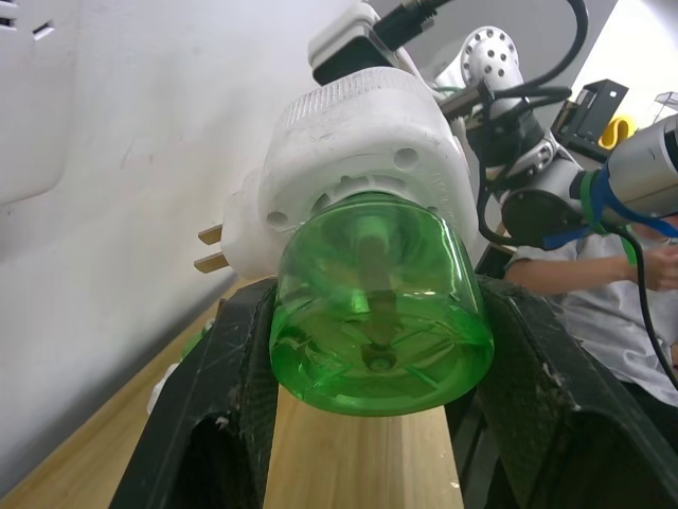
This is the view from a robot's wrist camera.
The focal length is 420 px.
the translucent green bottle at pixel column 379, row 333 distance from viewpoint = 7.3 cm
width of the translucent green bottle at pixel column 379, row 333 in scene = 3.8 cm
